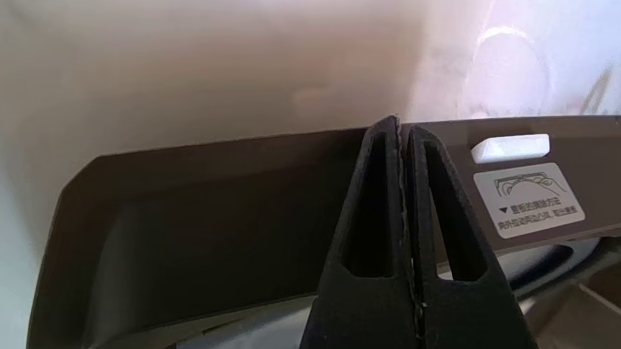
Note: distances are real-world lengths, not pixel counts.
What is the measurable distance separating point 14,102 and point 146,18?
0.191ft

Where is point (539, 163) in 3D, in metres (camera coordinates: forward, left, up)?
(0.152, -0.077, 0.004)

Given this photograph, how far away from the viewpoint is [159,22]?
7.84 inches

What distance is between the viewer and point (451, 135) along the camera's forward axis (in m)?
0.145

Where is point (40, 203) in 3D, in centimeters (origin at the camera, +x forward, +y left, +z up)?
(20.0, 10.9, -1.2)

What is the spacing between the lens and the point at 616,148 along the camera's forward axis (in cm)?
16.7

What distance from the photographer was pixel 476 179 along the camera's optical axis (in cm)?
14.1

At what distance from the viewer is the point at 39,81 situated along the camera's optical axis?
0.185m

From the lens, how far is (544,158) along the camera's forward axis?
0.154m

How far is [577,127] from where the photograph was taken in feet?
0.542

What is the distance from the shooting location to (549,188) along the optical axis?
0.487ft

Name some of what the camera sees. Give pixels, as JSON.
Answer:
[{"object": "lid", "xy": [214, 210]}]
